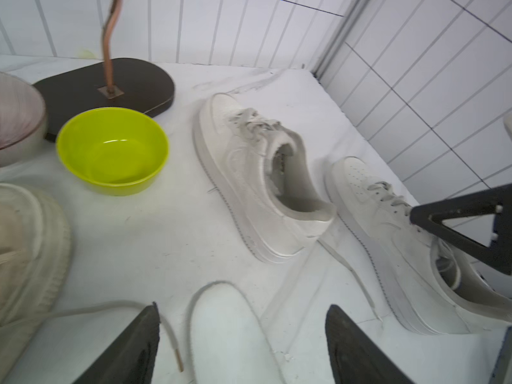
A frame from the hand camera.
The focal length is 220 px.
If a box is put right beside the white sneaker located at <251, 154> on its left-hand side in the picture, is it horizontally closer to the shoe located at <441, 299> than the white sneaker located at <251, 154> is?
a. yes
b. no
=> b.
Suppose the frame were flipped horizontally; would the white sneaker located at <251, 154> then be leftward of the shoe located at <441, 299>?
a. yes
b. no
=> b.
